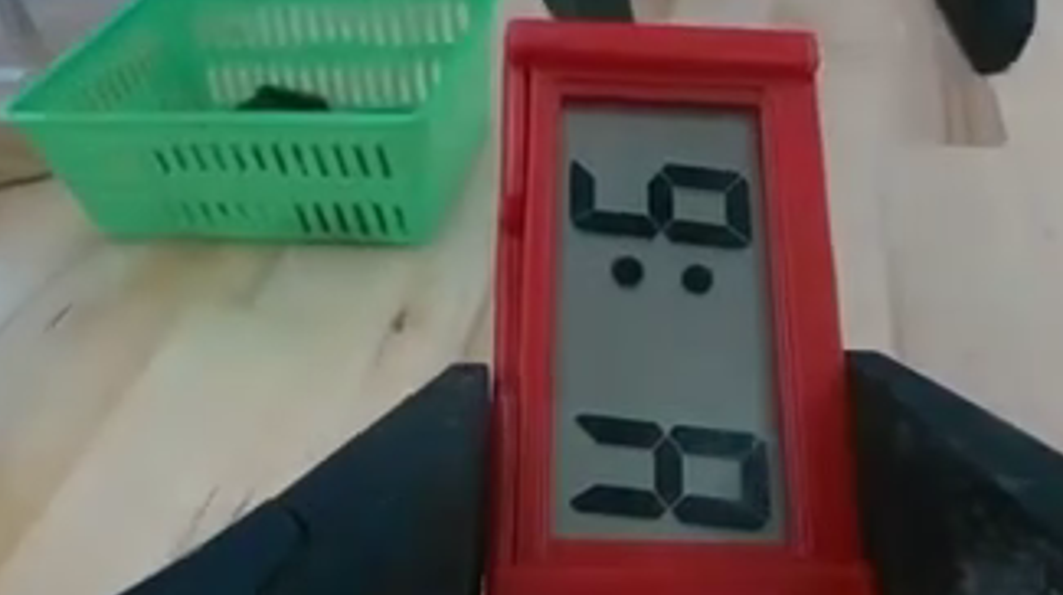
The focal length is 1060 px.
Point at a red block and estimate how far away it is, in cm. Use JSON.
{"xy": [675, 325], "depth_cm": 10.4}
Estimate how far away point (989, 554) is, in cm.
7.4
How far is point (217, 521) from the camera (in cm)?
26.9
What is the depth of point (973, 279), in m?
0.316
